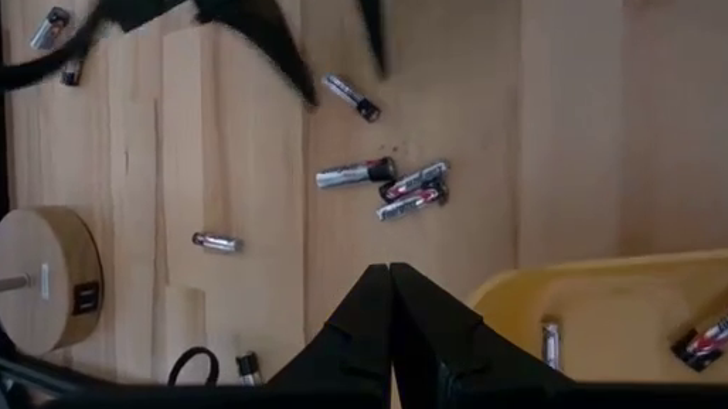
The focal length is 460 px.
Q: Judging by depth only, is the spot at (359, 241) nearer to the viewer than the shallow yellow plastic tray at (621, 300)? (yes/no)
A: no
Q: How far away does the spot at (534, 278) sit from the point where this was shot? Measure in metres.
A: Somewhere near 0.240 m.
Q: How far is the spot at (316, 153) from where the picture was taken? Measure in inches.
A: Looks like 11.9 in.
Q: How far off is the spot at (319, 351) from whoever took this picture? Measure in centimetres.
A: It's 6.5 cm away.
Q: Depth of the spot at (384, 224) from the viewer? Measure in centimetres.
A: About 28.5 cm.
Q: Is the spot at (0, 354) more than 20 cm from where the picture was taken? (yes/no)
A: yes
